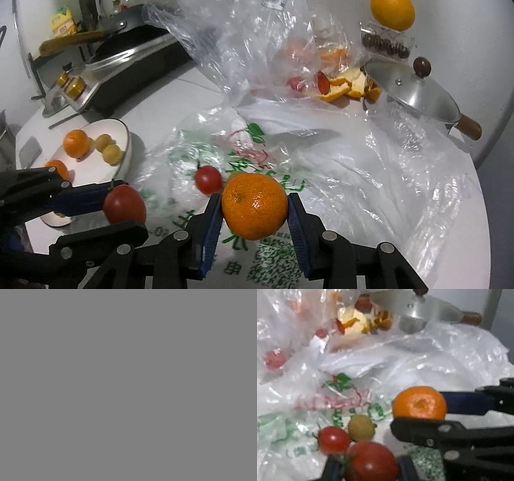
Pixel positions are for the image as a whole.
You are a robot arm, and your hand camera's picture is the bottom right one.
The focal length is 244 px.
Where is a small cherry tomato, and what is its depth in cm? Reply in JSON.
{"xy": [334, 438], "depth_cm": 20.4}
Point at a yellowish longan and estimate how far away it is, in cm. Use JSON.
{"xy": [362, 427], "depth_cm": 22.0}
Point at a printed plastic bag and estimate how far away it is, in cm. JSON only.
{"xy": [290, 424], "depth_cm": 22.1}
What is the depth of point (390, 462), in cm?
11.2
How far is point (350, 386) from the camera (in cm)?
24.6
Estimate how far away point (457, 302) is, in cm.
76.0
